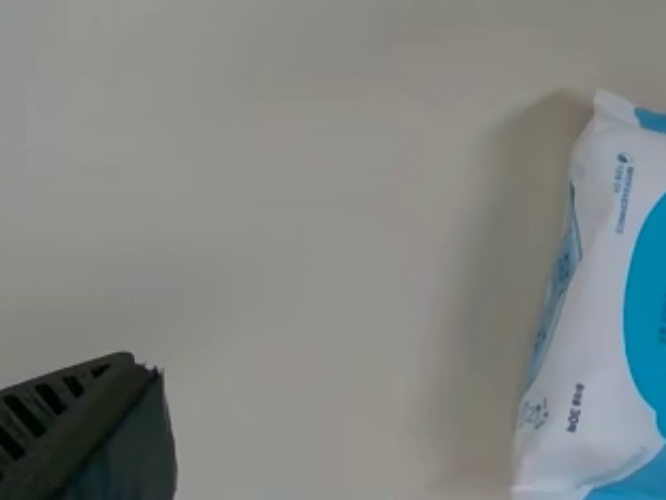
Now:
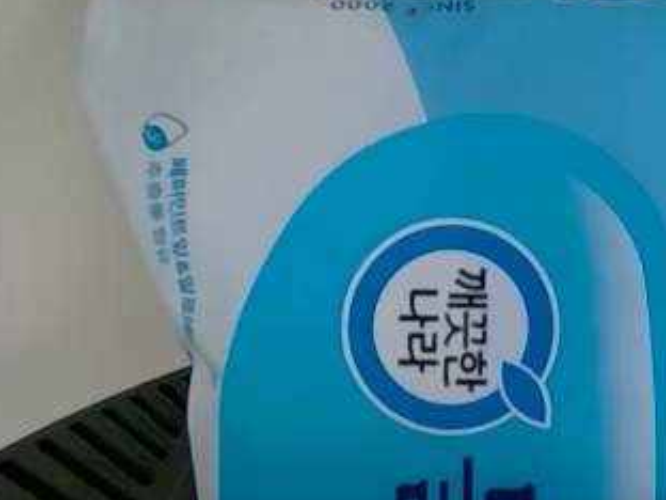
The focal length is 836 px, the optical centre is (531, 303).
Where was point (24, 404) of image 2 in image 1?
[414, 280]
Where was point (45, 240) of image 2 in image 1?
[447, 202]
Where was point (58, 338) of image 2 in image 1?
[441, 251]
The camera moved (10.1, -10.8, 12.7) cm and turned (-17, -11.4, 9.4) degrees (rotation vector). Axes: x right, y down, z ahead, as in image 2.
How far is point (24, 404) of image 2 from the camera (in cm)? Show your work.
Same point in image 1: (414, 280)
Lens distortion: small
With the camera's turn undone = (414, 280) rotated by (17, 11.4, -9.4) degrees = (557, 31)
Shift in x = 557 - 24 = 533 px
Pixels from centre = 557 - 531 = 26 px
Depth = (focal length * move right - pixels from centre * move ahead) / shift = (836 * 10.1 - 26 * 12.7) / 533 = (8443.6 - 330.2) / 533 = 8113.4 / 533 = 15.2 cm
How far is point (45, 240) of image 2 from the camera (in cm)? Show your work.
Same point in image 1: (447, 202)
Lens distortion: small
With the camera's turn undone = (447, 202) rotated by (17, 11.4, -9.4) degrees = (576, -64)
Shift in x = 576 - 45 = 531 px
Pixels from centre = 576 - 531 = 45 px
Depth = (focal length * move right - pixels from centre * move ahead) / shift = (836 * 10.1 - 45 * 12.7) / 531 = (8443.6 - 571.5) / 531 = 7872.1 / 531 = 14.8 cm
